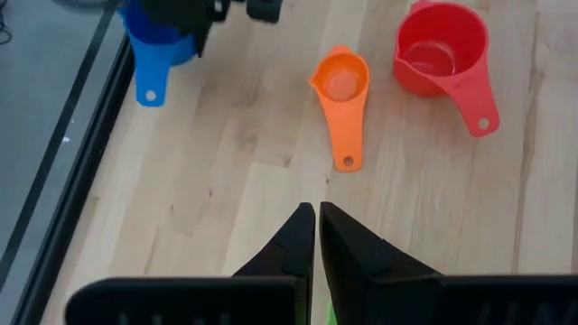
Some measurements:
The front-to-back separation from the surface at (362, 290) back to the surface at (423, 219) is 0.245 metres.
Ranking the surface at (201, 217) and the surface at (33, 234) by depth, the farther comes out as the surface at (33, 234).
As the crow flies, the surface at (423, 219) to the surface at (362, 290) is 0.276 metres.
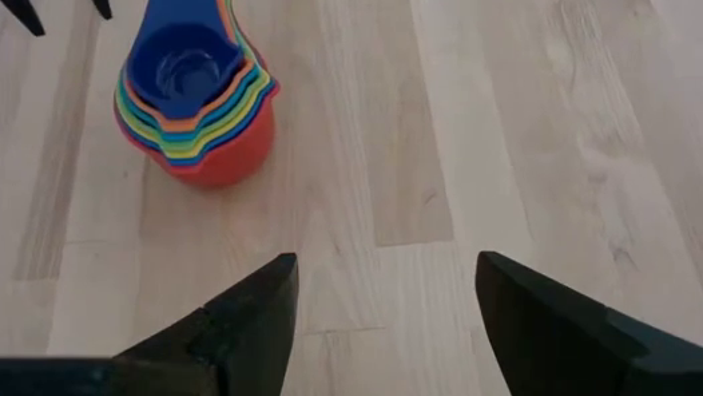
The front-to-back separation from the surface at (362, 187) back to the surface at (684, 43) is 0.049 metres.
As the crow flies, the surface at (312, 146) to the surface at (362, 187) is 0.044 metres.
